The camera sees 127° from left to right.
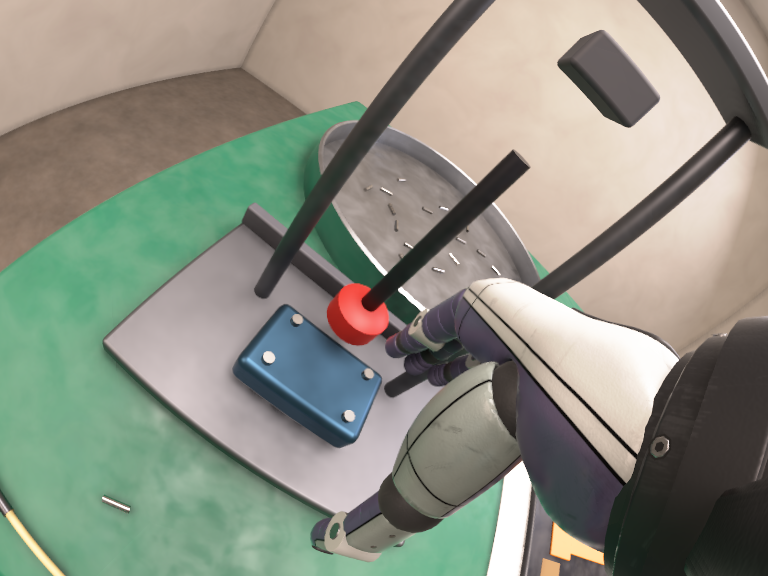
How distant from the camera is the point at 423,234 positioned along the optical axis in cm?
61.8

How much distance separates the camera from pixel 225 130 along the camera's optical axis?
5.403 ft

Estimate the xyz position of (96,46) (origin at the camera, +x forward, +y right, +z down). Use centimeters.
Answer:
(93.7, -135.6, -113.9)

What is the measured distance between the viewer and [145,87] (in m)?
1.439

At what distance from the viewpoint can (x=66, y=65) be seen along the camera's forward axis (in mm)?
855

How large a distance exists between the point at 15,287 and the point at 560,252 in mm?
2667

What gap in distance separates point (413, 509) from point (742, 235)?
10.389 ft

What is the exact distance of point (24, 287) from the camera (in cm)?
18.8

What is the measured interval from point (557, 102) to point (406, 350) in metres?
2.210

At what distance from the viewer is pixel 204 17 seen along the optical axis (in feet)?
4.656

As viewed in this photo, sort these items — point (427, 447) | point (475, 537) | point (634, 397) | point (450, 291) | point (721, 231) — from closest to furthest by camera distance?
point (634, 397), point (427, 447), point (475, 537), point (450, 291), point (721, 231)

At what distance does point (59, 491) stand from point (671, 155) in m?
2.772

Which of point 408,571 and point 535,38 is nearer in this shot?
point 408,571

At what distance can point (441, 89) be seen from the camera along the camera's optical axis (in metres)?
1.926

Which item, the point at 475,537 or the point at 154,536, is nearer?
the point at 154,536

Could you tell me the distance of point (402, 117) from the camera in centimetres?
211.1

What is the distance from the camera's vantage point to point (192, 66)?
1.701 meters

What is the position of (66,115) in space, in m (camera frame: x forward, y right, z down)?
(1.015, -1.531, -0.832)

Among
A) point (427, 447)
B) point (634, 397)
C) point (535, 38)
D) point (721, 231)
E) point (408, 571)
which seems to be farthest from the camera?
point (721, 231)

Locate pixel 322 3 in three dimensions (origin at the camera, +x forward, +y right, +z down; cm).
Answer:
(175.4, -41.4, -191.3)

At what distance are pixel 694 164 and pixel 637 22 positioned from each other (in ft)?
7.480

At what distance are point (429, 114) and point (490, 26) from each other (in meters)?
0.717

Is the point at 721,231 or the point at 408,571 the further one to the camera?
the point at 721,231
